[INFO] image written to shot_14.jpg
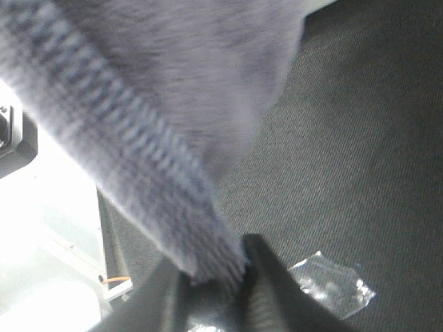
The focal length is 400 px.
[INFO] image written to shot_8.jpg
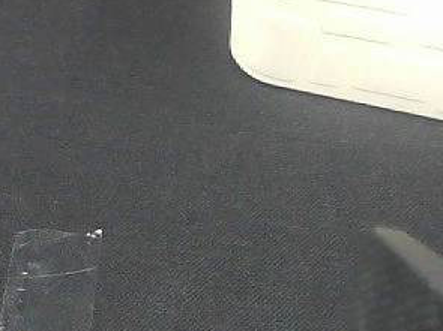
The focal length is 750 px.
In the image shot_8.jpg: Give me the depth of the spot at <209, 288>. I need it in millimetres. 378 mm
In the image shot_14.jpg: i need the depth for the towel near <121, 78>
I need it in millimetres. 94 mm
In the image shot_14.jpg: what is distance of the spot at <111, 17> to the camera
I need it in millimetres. 93 mm
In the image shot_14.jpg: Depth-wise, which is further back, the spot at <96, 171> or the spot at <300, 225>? The spot at <300, 225>
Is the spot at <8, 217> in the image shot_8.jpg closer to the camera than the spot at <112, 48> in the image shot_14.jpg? No
